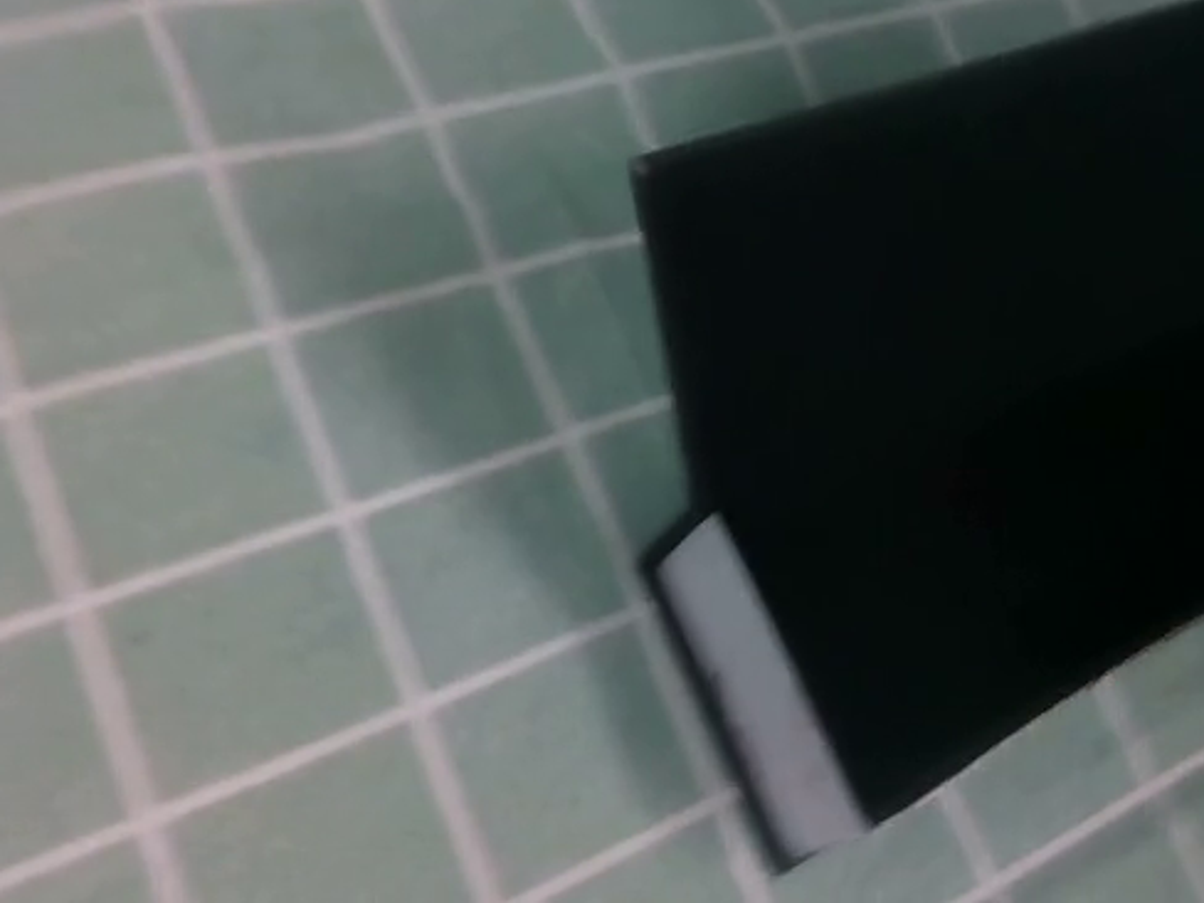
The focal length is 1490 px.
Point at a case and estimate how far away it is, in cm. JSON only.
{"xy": [988, 432], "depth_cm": 30.5}
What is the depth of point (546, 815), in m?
0.276
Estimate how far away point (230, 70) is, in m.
0.320
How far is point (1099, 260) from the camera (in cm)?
31.9
